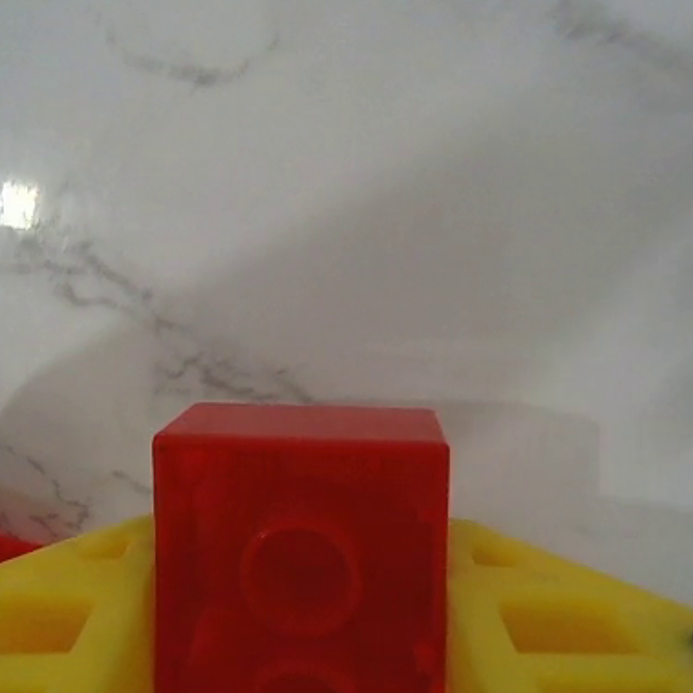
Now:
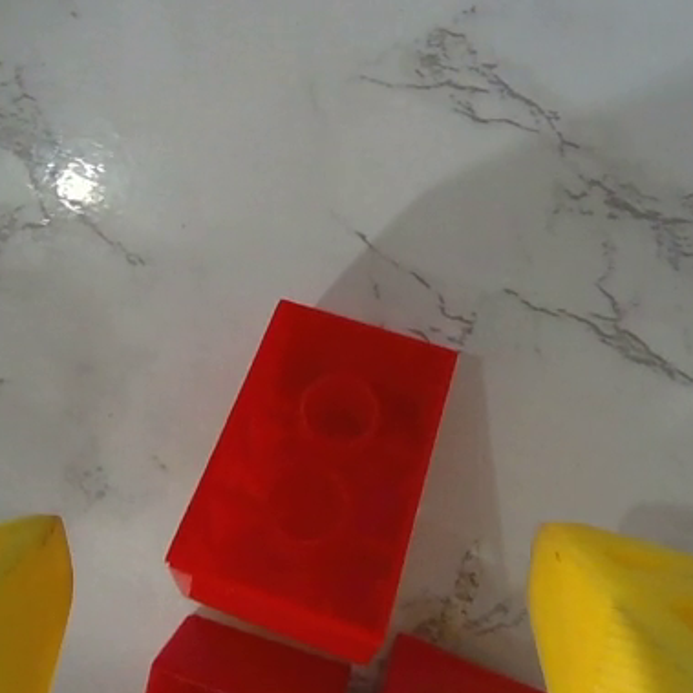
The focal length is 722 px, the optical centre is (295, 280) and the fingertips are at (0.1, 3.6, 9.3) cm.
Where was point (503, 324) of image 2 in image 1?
[116, 507]
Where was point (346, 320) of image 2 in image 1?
out of view
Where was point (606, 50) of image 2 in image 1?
[190, 226]
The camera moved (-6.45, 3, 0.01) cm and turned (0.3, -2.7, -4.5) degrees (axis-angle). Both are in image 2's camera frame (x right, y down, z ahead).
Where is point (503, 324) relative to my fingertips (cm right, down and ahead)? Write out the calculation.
Same point in image 1: (116, 507)
Lens distortion: small
Without the rotation = (116, 507) rotated by (-0.3, 2.7, 4.5) degrees = (134, 495)
Parallax in x = 134 - 503 = -369 px
Pixels from centre = 134 - 295 = -161 px
Depth = (focal length · move right - pixels from centre · move ahead) / parallax = (722 · (-6.45) - (-161) · 0.01) / (-369) = (-4656.9 - (-1.61)) / (-369) = -4655.29 / (-369) = 12.6 cm
Right of the camera = (x - centre x) · depth / focal length = (503 - 295) · 12.6 / 722 = 3.6 cm
Down from the camera = (y - centre y) · depth / focal length = (324 - 280) · 12.6 / 722 = 0.8 cm
From the fingertips = (right, down, depth) - fingertips = (3.6, 0.8, 12.6) - (0.1, 3.6, 9.3) = (3.5, -2.8, 3.3) cm
Would closing now pinch that exact spot? no
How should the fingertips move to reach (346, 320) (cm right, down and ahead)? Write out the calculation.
Same point in image 1: out of view, so can't triangulate
Estimated depth ≈ 11.7 cm
Right of the camera = (x - centre x) · depth / focal length = (346 - 295) · 11.7 / 722 = 0.8 cm
Down from the camera = (y - centre y) · depth / focal length = (320 - 280) · 11.7 / 722 = 0.6 cm
From the fingertips = (right, down, depth) - fingertips = (0.8, 0.6, 11.7) - (0.1, 3.6, 9.3) = (0.7, -3.0, 2.4) cm
Would closing now pinch that exact spot? no
